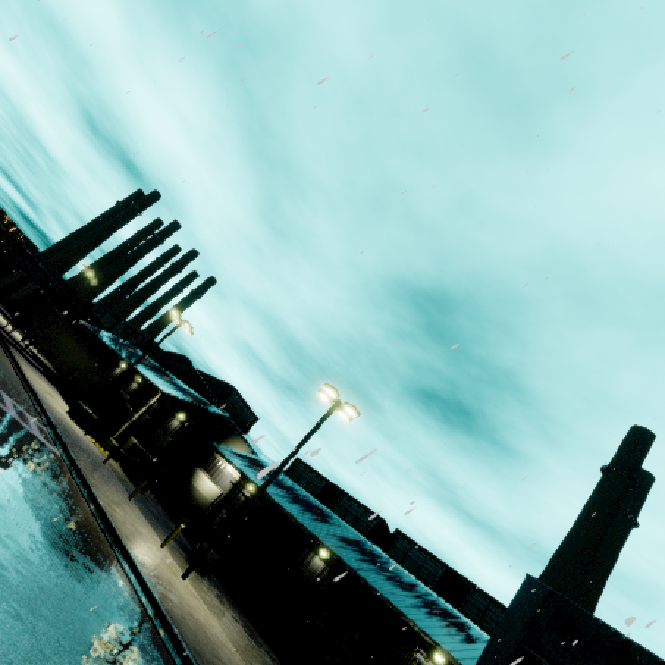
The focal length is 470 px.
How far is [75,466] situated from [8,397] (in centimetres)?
443

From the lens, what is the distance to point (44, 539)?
1043cm

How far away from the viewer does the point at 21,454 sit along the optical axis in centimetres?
1419

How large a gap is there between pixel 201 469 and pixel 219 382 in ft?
27.3

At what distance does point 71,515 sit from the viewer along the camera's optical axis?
44.6 ft

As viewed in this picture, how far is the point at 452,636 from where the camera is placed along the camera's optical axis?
24585 mm

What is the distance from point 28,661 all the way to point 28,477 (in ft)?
25.9

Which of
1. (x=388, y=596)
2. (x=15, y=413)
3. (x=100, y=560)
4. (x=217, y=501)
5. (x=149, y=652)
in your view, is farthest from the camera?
(x=217, y=501)

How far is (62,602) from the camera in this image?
876 cm

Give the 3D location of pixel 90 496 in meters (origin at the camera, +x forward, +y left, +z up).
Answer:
(17.13, 9.16, -6.13)

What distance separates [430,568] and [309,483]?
41.5 ft

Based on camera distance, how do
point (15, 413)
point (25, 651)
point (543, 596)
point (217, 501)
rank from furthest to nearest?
point (217, 501), point (543, 596), point (15, 413), point (25, 651)

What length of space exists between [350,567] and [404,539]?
10861mm

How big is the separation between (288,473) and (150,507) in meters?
16.9

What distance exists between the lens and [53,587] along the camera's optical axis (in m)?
8.92

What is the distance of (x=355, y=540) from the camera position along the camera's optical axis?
1270 inches

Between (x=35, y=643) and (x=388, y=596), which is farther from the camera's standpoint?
(x=388, y=596)

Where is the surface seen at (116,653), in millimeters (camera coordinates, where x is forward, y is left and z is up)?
(9080, 4248, -6226)

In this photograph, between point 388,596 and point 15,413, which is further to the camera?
point 388,596

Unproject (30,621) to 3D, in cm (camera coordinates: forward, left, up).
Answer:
(727, 485, -458)

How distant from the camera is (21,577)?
26.6 ft

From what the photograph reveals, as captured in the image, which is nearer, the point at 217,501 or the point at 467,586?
the point at 467,586

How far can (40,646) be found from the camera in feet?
23.0
